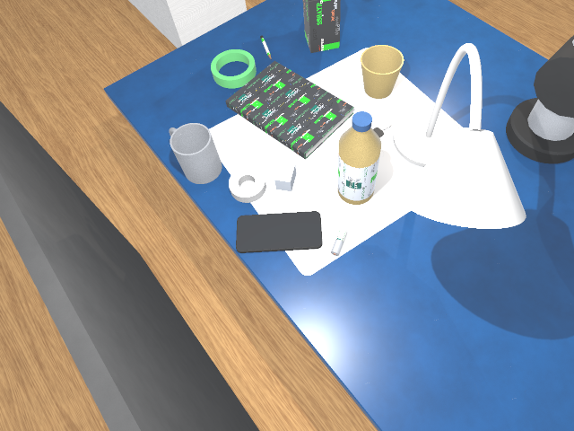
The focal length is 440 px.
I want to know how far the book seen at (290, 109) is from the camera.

91.2 cm

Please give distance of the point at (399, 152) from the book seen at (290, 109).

24.5 cm

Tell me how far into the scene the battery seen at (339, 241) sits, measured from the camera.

75.5 cm

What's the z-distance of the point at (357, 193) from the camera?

77.1 cm

